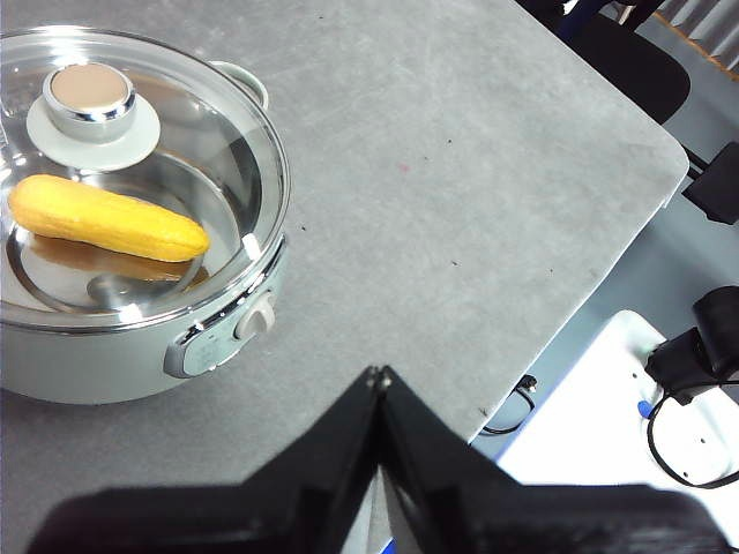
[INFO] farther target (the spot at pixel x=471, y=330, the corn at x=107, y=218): The spot at pixel x=471, y=330
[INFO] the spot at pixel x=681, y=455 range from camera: 52.8 cm
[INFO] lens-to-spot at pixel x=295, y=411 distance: 42.9 cm
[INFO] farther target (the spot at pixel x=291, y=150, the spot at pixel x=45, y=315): The spot at pixel x=291, y=150
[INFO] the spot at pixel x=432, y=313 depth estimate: 51.9 cm
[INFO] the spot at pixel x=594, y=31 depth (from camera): 161.0 cm
